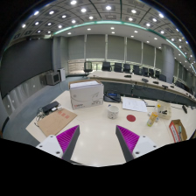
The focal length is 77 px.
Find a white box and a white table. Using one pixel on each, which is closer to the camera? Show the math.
White box: at (86, 93), depth: about 68.0 cm
White table: at (96, 131), depth: about 51.2 cm
Depths: 51.2 < 68.0
Closer to the camera: white table
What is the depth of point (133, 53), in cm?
441.6
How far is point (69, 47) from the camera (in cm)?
426.3
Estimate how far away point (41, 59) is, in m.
2.591
